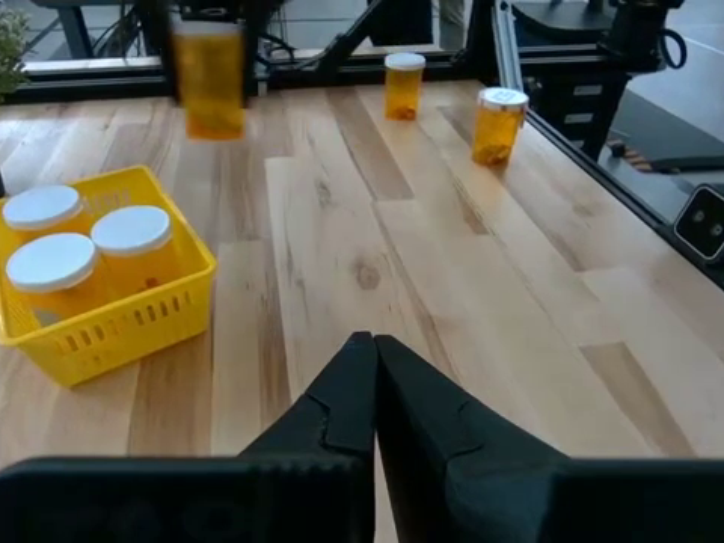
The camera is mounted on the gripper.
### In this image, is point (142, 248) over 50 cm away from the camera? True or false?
False

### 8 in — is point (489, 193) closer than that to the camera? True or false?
False

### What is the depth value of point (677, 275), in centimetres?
37.5

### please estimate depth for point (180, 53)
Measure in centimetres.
27.5

